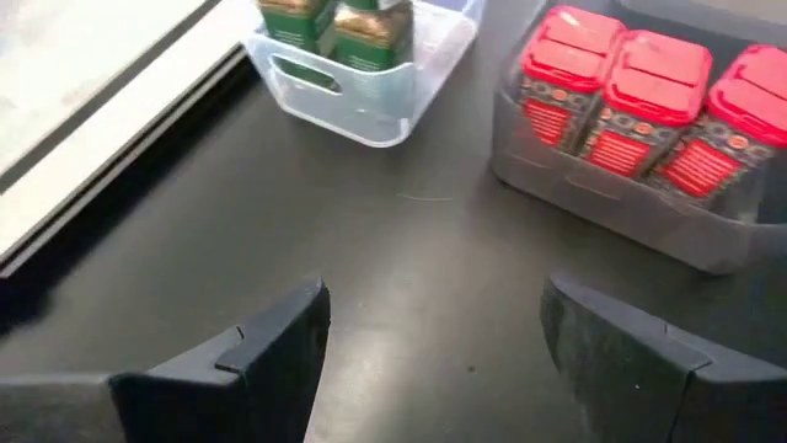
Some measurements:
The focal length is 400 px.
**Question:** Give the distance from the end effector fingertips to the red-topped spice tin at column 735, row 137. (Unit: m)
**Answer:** Roughly 0.214 m

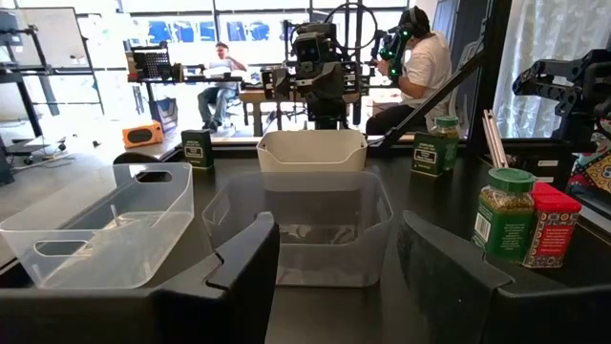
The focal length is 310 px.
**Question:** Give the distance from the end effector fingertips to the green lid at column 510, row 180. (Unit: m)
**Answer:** Roughly 0.324 m

